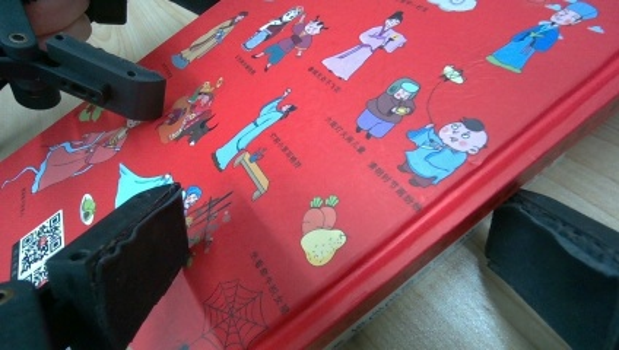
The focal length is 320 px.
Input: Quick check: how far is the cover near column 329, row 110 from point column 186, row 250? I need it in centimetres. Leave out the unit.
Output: 6.2
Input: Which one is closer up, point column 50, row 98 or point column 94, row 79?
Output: point column 94, row 79
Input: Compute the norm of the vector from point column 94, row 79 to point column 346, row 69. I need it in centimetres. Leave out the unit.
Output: 9.4
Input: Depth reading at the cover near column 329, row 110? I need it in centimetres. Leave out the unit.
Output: 10.6
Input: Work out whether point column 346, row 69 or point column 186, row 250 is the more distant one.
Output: point column 346, row 69
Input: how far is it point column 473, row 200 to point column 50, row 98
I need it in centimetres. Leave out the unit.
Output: 24.7
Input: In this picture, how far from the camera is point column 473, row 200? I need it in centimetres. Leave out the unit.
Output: 7.8
